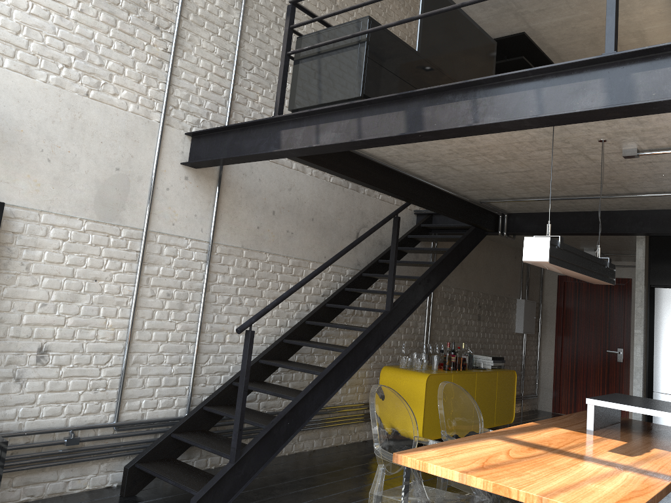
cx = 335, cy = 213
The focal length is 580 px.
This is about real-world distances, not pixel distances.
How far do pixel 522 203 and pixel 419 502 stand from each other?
11.6 ft

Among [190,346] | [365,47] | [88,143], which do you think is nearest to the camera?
[365,47]

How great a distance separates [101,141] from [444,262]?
3.19 m

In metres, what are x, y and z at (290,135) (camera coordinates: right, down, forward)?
(-0.29, -0.50, 3.70)

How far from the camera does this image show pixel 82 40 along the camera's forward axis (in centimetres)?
377

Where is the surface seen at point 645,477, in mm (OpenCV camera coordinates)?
(1361, 1161, 2550)

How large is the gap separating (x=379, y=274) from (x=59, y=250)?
2862 millimetres

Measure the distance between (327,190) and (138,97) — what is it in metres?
2.09

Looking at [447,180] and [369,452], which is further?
[369,452]

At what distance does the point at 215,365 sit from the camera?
453 cm

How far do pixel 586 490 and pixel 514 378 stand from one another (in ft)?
17.2

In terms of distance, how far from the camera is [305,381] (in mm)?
5310

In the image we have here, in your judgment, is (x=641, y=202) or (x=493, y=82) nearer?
(x=493, y=82)

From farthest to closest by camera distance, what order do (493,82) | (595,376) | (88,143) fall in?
(595,376)
(88,143)
(493,82)

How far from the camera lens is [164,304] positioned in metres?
4.20

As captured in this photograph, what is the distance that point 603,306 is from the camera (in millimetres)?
9196

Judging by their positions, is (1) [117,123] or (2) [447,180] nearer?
(1) [117,123]

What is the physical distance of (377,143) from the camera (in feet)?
10.7

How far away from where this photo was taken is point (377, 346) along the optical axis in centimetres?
462

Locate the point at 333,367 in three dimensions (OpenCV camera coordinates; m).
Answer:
(-0.01, 1.11, 4.18)

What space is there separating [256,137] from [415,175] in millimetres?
1478

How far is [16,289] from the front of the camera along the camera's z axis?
343cm

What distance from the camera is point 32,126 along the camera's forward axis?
3517 mm
